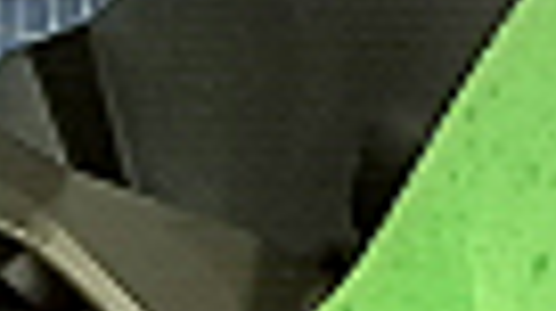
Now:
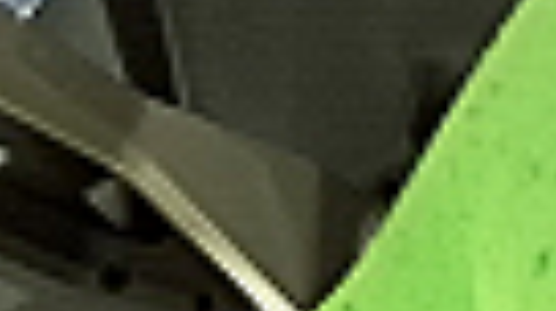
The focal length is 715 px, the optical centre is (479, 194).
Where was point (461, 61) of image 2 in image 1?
[402, 126]
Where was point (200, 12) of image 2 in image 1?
[140, 85]
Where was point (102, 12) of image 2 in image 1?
[37, 91]
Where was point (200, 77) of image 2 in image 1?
[144, 157]
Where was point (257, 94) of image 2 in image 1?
[202, 167]
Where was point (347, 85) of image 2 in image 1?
[292, 154]
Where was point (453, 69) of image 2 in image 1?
[394, 135]
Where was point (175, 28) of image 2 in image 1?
[117, 103]
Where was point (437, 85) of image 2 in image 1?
[377, 154]
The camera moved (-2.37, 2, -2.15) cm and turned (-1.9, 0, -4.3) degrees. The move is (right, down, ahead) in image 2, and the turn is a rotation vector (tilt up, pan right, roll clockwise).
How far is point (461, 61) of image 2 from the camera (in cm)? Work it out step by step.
In image 1: (402, 126)
Lens distortion: small
Without the rotation = (402, 126) rotated by (1.9, 0, 4.3) degrees = (408, 96)
Parallax in x = 408 - 461 = -53 px
Pixels from centre = 408 - 479 = -71 px
Depth = (focal length × move right - pixels from centre × move ahead) / parallax = (715 × (-2.37) - (-71) × (-2.15)) / (-53) = (-1694.55 - 152.65) / (-53) = -1847.2 / (-53) = 34.9 cm
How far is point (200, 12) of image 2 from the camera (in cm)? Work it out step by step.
In image 1: (140, 85)
Lens distortion: small
Without the rotation = (140, 85) rotated by (1.9, 0, 4.3) degrees = (148, 35)
Parallax in x = 148 - 200 = -52 px
Pixels from centre = 148 - 479 = -331 px
Depth = (focal length × move right - pixels from centre × move ahead) / parallax = (715 × (-2.37) - (-331) × (-2.15)) / (-52) = (-1694.55 - 711.65) / (-52) = -2406.2 / (-52) = 46.3 cm
